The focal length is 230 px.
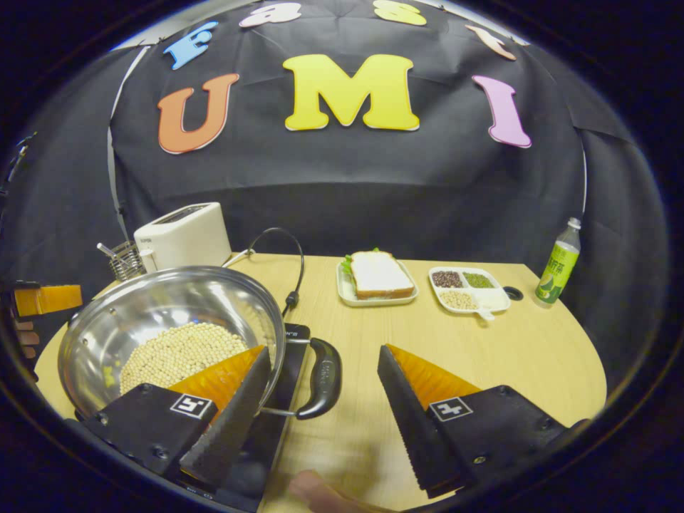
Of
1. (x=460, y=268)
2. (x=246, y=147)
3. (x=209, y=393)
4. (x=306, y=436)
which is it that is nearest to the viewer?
(x=209, y=393)

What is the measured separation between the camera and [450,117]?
0.481m

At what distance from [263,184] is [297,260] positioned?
26.5cm

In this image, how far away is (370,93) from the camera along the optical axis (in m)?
0.474

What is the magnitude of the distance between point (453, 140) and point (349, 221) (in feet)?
1.357

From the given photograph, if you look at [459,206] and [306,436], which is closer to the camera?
[306,436]

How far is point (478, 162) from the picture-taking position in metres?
0.529

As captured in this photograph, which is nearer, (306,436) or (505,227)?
(306,436)

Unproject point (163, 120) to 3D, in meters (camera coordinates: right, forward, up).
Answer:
(-0.557, 0.428, 0.513)

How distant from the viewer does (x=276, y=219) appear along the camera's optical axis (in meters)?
0.632

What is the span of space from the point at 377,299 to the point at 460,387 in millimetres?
306

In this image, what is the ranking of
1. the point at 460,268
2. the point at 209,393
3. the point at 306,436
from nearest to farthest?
the point at 209,393 < the point at 306,436 < the point at 460,268

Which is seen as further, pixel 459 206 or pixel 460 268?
pixel 459 206

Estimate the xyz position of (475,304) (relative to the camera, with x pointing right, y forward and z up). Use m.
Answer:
(0.248, 0.363, -0.097)

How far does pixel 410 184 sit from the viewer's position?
22.83 inches

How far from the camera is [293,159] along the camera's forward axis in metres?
0.564

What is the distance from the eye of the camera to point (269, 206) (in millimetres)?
612

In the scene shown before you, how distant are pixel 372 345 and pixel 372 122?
1.941 ft

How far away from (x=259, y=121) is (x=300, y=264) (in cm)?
47.1

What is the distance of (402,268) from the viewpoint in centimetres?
47.6

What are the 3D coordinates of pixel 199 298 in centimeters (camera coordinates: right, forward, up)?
(-19.7, 27.1, -6.6)

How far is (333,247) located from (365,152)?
0.320 meters

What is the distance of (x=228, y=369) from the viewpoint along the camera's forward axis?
0.105 meters
